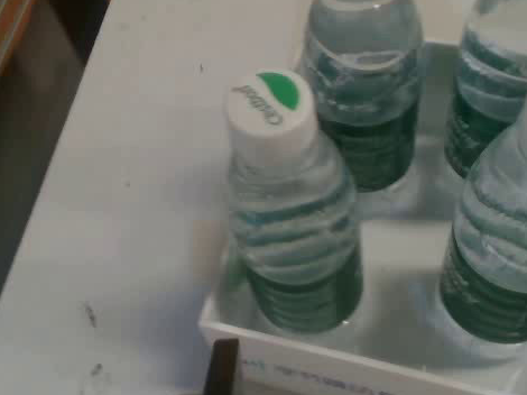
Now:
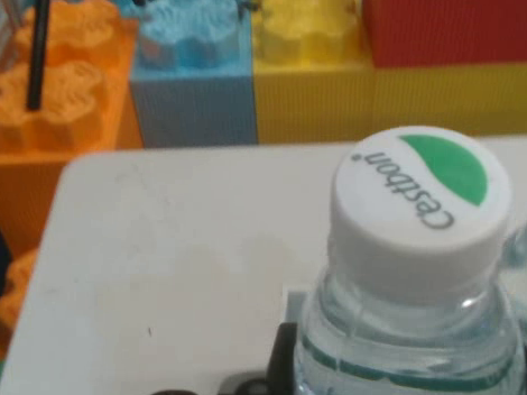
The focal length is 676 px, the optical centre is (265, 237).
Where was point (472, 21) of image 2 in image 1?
out of view
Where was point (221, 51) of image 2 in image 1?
out of view
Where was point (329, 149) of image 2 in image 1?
out of view
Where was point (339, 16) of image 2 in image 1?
out of view
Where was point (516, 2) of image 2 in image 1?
out of view
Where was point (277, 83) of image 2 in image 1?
out of view
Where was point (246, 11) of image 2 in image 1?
out of view
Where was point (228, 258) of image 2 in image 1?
[283, 6]
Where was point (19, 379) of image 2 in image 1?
[89, 100]
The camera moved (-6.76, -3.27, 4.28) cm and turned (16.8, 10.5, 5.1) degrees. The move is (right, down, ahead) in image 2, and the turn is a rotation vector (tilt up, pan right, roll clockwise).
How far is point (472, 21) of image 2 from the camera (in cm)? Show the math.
Same point in image 1: out of view, so can't triangulate
Estimated depth ≈ 77.7 cm
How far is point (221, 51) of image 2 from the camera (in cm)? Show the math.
Same point in image 1: out of view, so can't triangulate
Estimated depth ≈ 86.4 cm
